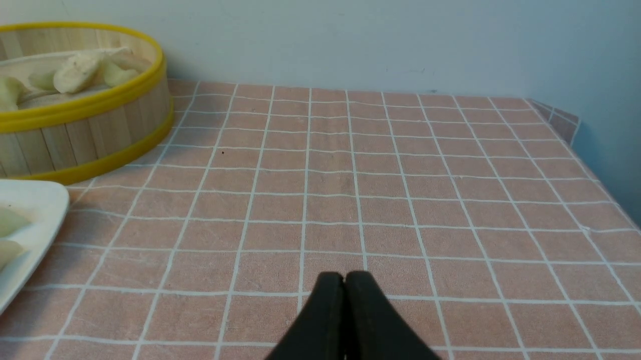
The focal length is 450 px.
What is the Euclidean distance between the spot at [311, 69] and the spot at [25, 298], in m? About 0.414 meters
Tell me the distance between the camera and the spot at [78, 20]. Measure in m. About 0.565 meters
Find the basket and give the pixel. [90, 140]
